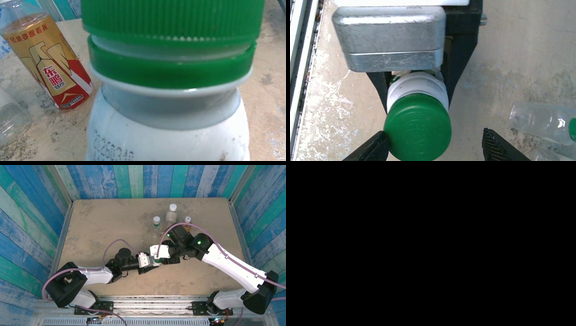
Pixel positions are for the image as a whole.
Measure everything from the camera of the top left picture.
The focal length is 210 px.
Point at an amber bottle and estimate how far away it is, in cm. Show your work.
Position in the image: (46, 60)
Endpoints: (19, 59), (58, 29)
Span in the image = √((58 − 19)² + (59 − 29)²) = 49 px
True span ≈ 6.6 cm
Distance = focal length × true span ÷ span in the image = 210 × 6.6 ÷ 49 = 28.3 cm
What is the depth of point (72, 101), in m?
0.328
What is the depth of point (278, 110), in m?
0.249
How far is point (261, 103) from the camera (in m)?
0.263
